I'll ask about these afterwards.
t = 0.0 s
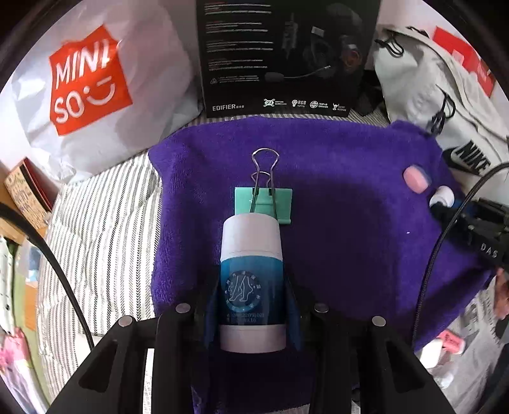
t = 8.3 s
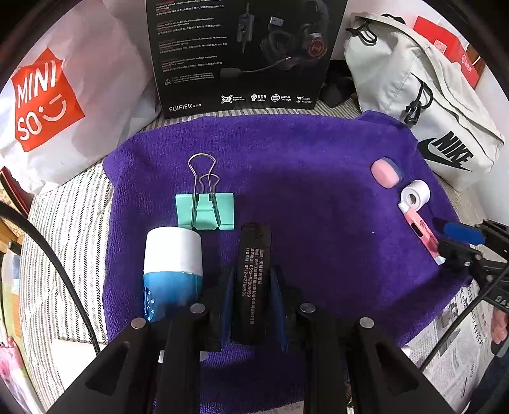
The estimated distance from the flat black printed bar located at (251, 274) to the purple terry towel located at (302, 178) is 99 mm.
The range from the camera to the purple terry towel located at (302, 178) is 168 mm.
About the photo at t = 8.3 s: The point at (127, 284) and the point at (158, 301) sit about 27 mm from each other.
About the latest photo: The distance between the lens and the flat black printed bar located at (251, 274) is 115 mm.
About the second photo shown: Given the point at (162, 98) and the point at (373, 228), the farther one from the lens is the point at (162, 98).
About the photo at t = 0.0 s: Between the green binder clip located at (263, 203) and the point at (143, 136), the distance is 148 mm.
